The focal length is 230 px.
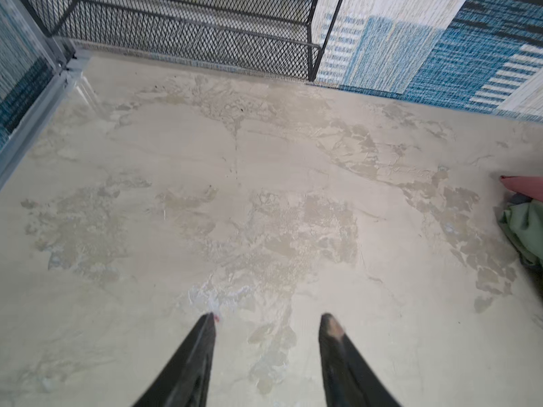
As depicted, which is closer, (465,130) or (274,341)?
(274,341)

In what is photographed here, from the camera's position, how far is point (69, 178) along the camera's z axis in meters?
0.271

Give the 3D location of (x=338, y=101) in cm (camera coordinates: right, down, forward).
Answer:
(11.9, -17.2, 40.8)

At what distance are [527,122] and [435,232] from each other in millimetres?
376

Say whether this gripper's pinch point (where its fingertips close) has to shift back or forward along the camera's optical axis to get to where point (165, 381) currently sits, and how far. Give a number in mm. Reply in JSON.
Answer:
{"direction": "back", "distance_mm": 33}

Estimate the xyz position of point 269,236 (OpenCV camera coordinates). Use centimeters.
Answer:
(-0.3, 3.7, 27.9)

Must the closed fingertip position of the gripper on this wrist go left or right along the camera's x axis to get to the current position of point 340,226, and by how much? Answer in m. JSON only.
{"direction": "right", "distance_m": 0.092}

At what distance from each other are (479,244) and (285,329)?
291mm

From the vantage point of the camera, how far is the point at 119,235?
0.829 feet

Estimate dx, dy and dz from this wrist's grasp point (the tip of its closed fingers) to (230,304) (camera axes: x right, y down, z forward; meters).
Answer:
(-0.040, 0.050, 0.145)

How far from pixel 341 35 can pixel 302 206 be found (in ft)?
0.933

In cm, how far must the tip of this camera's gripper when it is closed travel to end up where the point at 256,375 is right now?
16.0

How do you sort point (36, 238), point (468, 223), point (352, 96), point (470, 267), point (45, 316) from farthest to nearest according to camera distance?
point (352, 96) → point (468, 223) → point (470, 267) → point (36, 238) → point (45, 316)

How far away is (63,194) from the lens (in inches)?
10.33

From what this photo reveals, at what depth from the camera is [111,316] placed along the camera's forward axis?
21.9 centimetres

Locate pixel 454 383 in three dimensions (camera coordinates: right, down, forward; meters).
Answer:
(0.186, 0.171, 0.242)

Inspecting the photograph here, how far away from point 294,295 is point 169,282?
0.135 m

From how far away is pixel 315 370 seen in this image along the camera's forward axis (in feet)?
0.747

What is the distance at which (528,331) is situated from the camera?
10.95 inches

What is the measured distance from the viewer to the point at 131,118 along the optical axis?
324 mm

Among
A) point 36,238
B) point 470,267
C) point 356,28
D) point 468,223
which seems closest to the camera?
point 36,238

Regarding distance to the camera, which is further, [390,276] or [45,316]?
[390,276]

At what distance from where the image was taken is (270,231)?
0.924 feet

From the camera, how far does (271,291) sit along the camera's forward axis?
25.2cm

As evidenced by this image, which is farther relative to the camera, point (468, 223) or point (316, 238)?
point (468, 223)

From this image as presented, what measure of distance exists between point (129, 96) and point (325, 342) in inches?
15.89

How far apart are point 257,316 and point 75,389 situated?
0.162 meters
